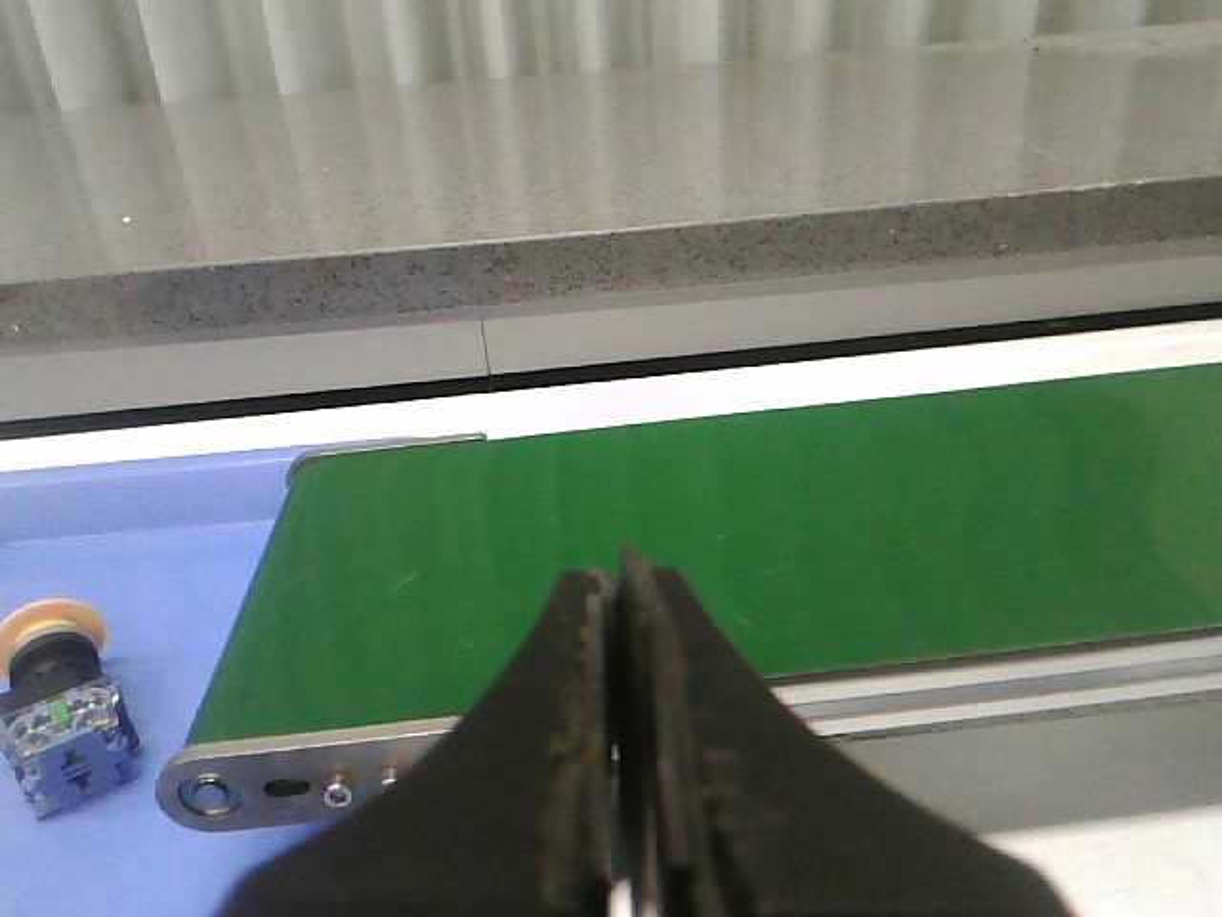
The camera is 25.8 centimeters above the tabletop.
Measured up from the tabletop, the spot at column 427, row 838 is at 20.4 centimeters.
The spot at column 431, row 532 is 6.7 centimeters above the tabletop.
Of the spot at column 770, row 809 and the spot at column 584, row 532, the spot at column 584, row 532 is lower.
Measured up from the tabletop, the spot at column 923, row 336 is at 0.0 centimeters.
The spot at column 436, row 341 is 3.0 centimeters above the tabletop.
